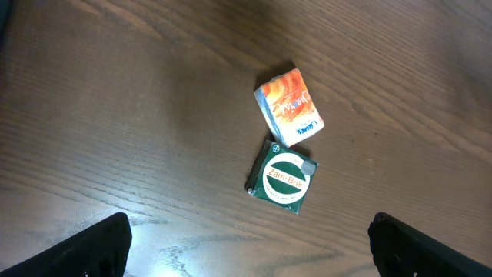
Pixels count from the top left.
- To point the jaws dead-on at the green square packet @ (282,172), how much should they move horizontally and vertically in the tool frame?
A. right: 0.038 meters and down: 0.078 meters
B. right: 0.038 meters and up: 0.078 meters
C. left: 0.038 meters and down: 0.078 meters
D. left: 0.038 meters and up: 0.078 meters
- A
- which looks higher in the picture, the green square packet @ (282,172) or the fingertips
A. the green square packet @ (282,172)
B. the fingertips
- A
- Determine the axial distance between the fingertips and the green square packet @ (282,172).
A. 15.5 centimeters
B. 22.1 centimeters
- A
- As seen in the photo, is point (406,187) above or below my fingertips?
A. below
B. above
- B
